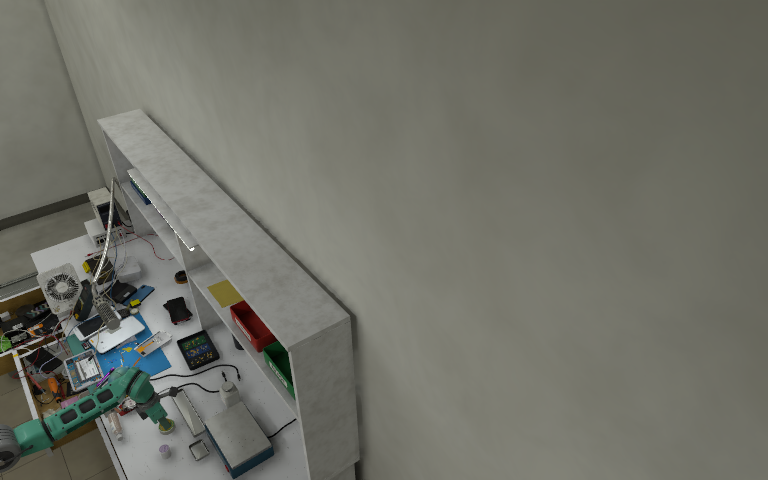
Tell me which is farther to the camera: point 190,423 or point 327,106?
point 190,423

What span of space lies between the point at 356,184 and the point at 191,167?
1144 mm

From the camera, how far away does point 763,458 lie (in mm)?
733

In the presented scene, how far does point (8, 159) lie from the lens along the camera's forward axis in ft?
13.766

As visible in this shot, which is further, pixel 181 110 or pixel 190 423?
pixel 181 110

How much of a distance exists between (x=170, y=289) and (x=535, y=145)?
7.158 ft

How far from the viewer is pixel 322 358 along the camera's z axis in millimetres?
1600

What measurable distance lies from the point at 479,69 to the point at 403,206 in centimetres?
38.1

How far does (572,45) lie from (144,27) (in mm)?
1952

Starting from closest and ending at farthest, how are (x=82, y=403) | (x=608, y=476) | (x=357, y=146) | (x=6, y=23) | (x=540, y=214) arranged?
1. (x=540, y=214)
2. (x=608, y=476)
3. (x=357, y=146)
4. (x=82, y=403)
5. (x=6, y=23)

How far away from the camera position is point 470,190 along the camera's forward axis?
1.006m

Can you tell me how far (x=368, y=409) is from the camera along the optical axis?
1790mm

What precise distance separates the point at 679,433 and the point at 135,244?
105.42 inches

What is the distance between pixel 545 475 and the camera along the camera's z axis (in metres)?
1.141

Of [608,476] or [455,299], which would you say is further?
[455,299]

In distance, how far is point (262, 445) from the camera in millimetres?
1924

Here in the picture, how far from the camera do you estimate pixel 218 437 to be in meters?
1.951

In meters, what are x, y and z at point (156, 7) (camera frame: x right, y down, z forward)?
(-0.774, -0.791, 2.022)

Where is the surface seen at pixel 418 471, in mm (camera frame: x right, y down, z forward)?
(96, 643, 1650)

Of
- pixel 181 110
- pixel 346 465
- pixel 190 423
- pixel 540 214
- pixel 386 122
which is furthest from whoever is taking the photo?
pixel 181 110

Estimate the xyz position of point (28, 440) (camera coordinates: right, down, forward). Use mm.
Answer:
(-977, 551, 1633)

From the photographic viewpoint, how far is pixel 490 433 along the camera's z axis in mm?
1252

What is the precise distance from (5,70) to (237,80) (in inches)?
124.11
